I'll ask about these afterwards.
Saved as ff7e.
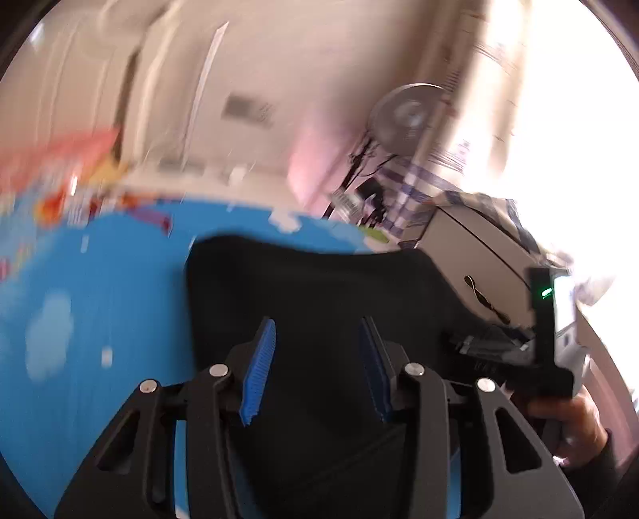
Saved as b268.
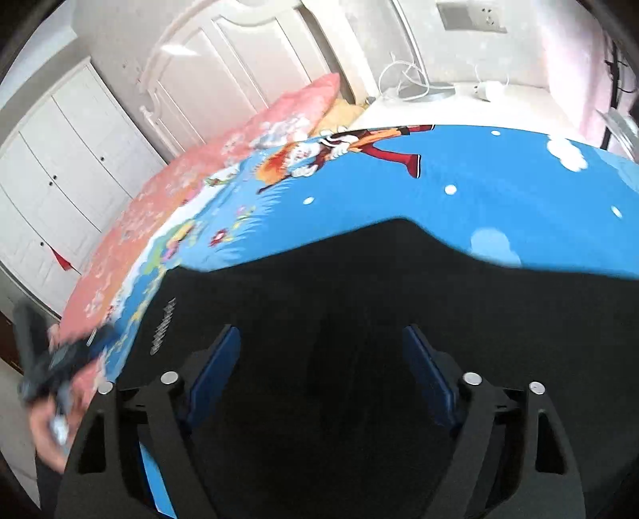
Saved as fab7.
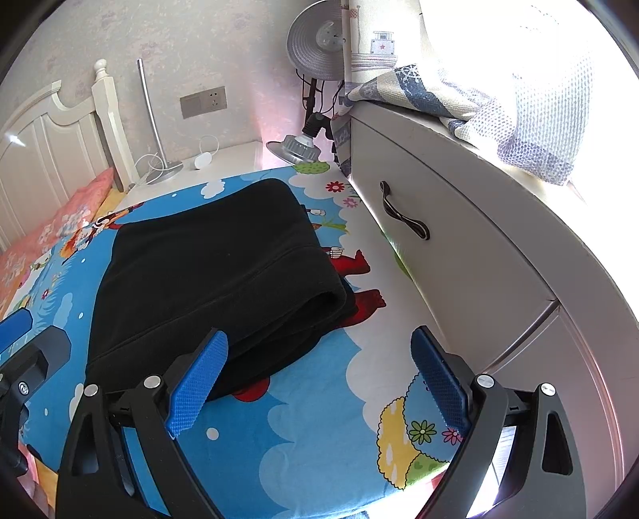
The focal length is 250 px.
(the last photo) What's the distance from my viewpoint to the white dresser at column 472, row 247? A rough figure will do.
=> 17cm
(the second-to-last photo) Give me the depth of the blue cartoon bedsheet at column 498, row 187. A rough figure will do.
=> 19cm
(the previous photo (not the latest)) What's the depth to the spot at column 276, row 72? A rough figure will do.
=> 64cm
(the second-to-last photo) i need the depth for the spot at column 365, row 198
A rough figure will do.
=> 26cm
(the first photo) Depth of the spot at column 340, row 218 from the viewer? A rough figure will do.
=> 65cm
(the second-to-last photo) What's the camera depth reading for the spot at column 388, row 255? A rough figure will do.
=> 17cm
